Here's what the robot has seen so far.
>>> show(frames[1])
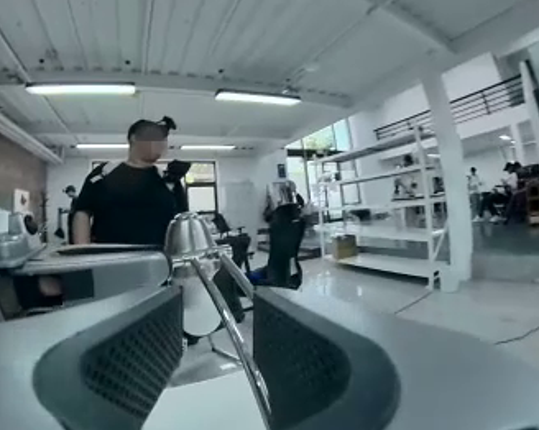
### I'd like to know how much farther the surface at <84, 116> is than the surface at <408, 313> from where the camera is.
84 centimetres

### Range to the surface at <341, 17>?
199 centimetres

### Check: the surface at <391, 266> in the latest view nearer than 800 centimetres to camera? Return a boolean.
true

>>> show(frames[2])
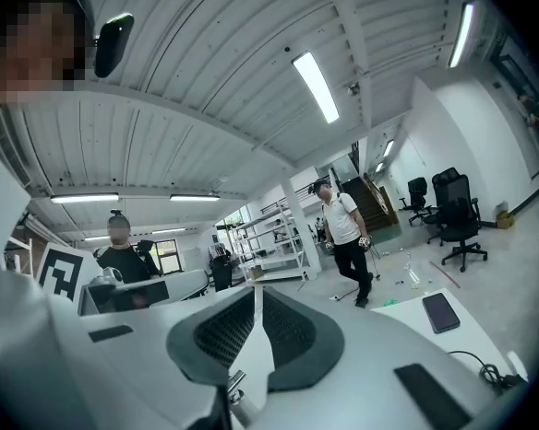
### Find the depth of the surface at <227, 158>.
254 centimetres

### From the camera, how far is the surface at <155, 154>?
172 centimetres

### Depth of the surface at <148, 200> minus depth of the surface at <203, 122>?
116 centimetres

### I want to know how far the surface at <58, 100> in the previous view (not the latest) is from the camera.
254 centimetres

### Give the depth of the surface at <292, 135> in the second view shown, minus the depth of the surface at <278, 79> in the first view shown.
-66 centimetres

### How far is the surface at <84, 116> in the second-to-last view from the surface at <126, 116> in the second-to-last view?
72 centimetres

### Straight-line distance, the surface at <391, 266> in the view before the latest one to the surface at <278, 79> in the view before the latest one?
304 centimetres

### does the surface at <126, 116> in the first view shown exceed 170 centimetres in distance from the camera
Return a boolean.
true

